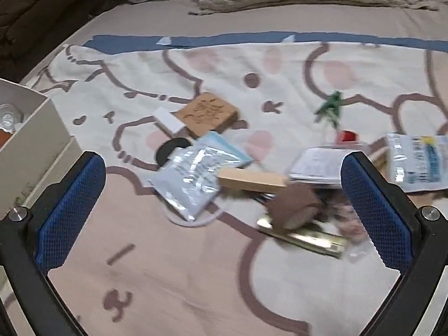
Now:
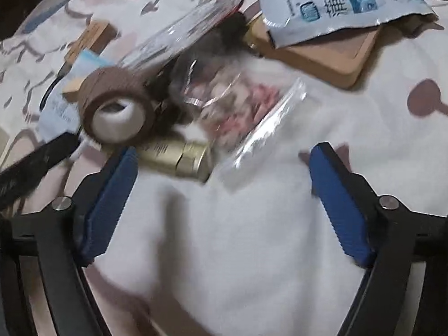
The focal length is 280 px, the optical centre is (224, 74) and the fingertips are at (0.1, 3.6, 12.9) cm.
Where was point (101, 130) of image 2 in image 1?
[288, 224]
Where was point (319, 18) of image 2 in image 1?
[414, 182]
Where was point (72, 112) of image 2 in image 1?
[208, 186]
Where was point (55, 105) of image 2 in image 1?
[182, 170]
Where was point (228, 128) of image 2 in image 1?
[360, 232]
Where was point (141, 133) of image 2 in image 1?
[303, 225]
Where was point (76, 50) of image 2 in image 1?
[193, 117]
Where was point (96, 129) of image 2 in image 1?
[286, 223]
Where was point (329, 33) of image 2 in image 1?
[417, 191]
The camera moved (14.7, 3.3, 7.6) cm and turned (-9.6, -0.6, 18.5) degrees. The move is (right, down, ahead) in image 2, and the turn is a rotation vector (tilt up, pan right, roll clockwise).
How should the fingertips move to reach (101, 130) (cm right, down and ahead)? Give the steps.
In image 1: (288, 224)
Lens distortion: too large to triangulate
Depth by eye ≈ 13.4 cm
Right of the camera ≈ -6.4 cm
Down from the camera ≈ 2.9 cm
Offset = (right, down, depth) - fingertips = (-6.4, 2.9, 13.4) - (0.1, 3.6, 12.9) = (-6.5, -0.7, 0.5) cm
If I closed now, would that point be between the fingertips? no
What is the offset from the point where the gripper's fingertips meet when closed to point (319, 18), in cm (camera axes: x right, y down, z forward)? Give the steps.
In image 1: (414, 182)
Lens distortion: too large to triangulate
Depth by eye ≈ 12.8 cm
Right of the camera ≈ 4.6 cm
Down from the camera ≈ -2.7 cm
Offset = (right, down, depth) - fingertips = (4.6, -2.7, 12.8) - (0.1, 3.6, 12.9) = (4.5, -6.3, -0.1) cm
If I closed now, would that point be between the fingertips? no
